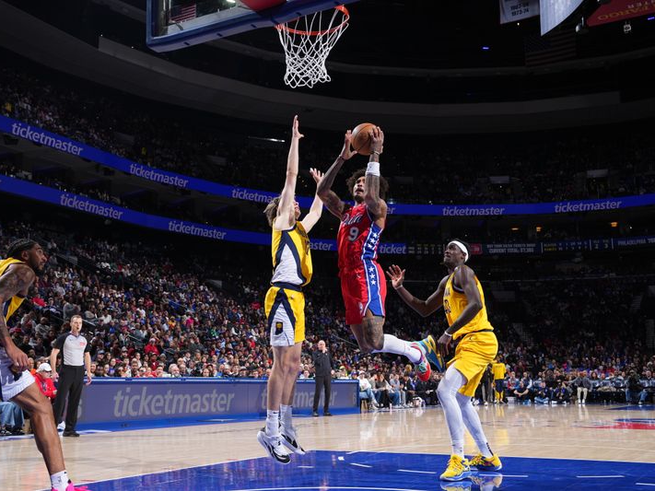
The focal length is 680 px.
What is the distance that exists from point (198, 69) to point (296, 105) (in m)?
5.32

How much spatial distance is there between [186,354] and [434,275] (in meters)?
21.2

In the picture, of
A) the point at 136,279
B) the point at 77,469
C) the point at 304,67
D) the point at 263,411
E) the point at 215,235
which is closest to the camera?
the point at 77,469

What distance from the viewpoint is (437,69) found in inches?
1457

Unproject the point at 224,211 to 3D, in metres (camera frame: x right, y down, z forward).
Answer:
(-5.44, -1.80, 35.96)

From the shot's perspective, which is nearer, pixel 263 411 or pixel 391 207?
pixel 263 411

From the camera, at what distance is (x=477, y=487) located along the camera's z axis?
578cm

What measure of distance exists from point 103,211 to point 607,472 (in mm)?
24117

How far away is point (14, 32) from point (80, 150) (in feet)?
19.0

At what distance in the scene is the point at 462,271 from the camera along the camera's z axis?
6.83 metres

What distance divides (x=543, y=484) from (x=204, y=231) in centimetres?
2698

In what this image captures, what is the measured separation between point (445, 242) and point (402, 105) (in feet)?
25.4

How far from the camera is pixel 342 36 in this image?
3453 cm

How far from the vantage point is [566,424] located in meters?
13.6

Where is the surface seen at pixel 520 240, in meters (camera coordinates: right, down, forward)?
(10.47, -0.25, 37.01)

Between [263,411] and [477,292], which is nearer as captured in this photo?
[477,292]

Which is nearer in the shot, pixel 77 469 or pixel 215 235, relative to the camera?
pixel 77 469

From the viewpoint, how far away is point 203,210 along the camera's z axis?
3522 centimetres

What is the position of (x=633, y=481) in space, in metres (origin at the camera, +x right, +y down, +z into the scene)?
(2.66, 2.05, 5.92)

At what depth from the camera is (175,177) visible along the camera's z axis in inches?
1184

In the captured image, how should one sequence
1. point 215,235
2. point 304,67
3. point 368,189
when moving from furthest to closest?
1. point 215,235
2. point 304,67
3. point 368,189

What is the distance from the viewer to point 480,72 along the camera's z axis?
123ft

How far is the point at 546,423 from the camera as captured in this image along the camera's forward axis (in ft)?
46.0
